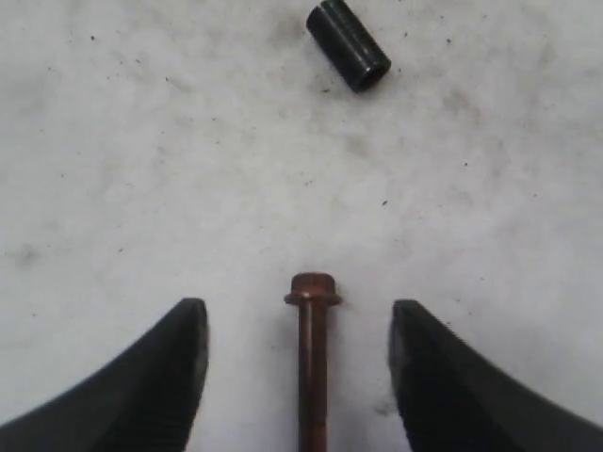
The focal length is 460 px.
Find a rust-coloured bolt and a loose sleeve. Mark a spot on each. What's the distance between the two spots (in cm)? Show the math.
Rust-coloured bolt: at (312, 376), depth ≈ 15.7 cm
Loose sleeve: at (348, 45), depth ≈ 17.6 cm
Difference in the image plane ≈ 12.0 cm
Depth difference = 17.6 − 15.7 = 1.9 cm
Distance = √(difference in the image plane² + depth difference²) = √(12.0² + 1.9²) = 12.1 cm
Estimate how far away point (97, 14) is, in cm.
19.7
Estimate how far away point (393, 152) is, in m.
0.184
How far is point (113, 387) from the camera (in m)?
0.076
